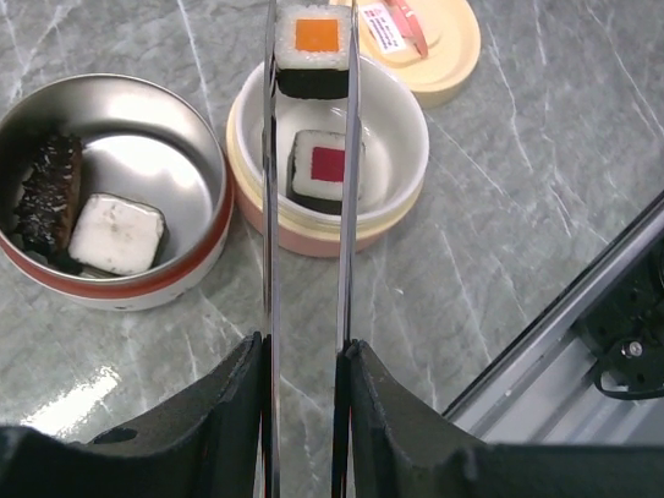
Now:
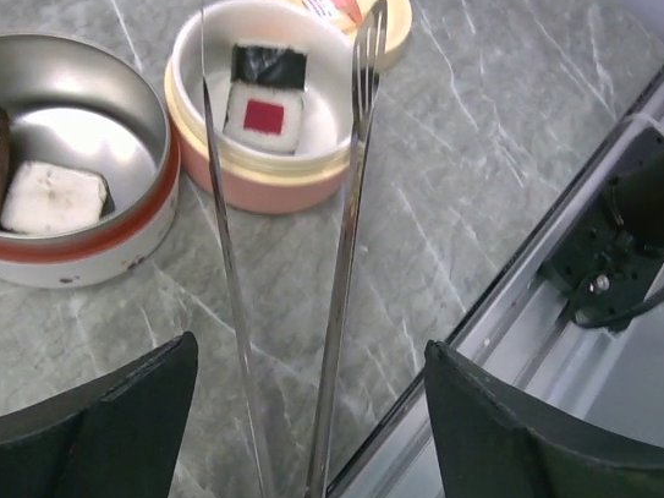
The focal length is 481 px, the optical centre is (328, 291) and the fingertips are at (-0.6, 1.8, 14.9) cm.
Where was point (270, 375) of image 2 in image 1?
[296, 408]
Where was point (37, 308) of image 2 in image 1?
[94, 326]
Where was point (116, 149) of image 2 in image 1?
[175, 176]
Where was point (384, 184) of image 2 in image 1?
[428, 225]
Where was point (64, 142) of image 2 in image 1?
[128, 168]
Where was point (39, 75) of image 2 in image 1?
[111, 107]
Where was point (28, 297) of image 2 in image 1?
[87, 314]
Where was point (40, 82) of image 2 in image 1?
[111, 113]
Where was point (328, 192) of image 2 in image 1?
[369, 242]
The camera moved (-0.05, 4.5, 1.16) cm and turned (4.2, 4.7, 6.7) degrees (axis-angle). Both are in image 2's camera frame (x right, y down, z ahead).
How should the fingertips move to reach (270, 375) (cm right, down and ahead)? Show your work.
In image 1: (296, 408)
Lens distortion: small
Corrected for the turn = (296, 408) rotated by (-4.2, -4.7, -6.7) degrees = (271, 453)
Disparity in y = 453 − 375 = 78 px
Pixels from centre = 453 − 291 = 162 px
Depth = (focal length × move down − pixels from centre × move ahead) ÷ disparity = (481 × 4.5 − 162 × 1.16) ÷ 78 = (2164.5 − 187.92) ÷ 78 = 1976.58 ÷ 78 = 25.3 cm
Right of the camera = (x − centre x) × depth ÷ focal length = (270 − 328) × 25.3 ÷ 481 = -3.1 cm
Down from the camera = (y − centre y) × depth ÷ focal length = (375 − 291) × 25.3 ÷ 481 = 4.4 cm
From the fingertips = (right, down, depth) − fingertips = (-3.1, 4.4, 25.3) − (-0.6, 1.8, 14.9) = (-2.5, 2.6, 10.4) cm
Would the fingertips close on that exact spot? no
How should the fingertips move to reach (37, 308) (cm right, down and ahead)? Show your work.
In image 1: (94, 326)
Lens distortion: small
Corrected for the turn = (94, 326) rotated by (-4.2, -4.7, -6.7) degrees = (49, 395)
Disparity in y = 395 − 308 = 87 px
Pixels from centre = 395 − 291 = 104 px
Depth = (focal length × move down − pixels from centre × move ahead) ÷ disparity = (481 × 4.5 − 104 × 1.16) ÷ 87 = (2164.5 − 120.64) ÷ 87 = 2043.86 ÷ 87 = 23.5 cm
Right of the camera ≈ -14.5 cm
Down from the camera ≈ 0.8 cm
From the fingertips = (right, down, depth) − fingertips = (-14.5, 0.8, 23.5) − (-0.6, 1.8, 14.9) = (-13.9, -1.0, 8.6) cm
Would the fingertips close on that exact spot? no
